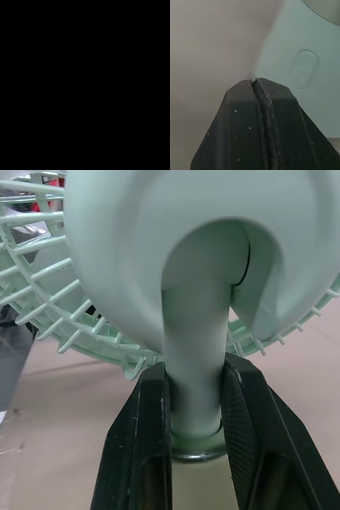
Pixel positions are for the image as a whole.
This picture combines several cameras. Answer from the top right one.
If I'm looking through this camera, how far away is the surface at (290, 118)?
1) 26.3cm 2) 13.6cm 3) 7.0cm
3
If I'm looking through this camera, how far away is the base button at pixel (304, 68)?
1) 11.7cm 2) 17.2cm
2
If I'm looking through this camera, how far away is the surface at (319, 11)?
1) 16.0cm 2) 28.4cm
1
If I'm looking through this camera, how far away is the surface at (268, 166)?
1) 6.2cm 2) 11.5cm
1
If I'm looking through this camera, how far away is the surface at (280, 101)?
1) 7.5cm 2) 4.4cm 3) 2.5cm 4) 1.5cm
1
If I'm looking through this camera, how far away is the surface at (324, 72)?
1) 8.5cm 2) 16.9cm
2
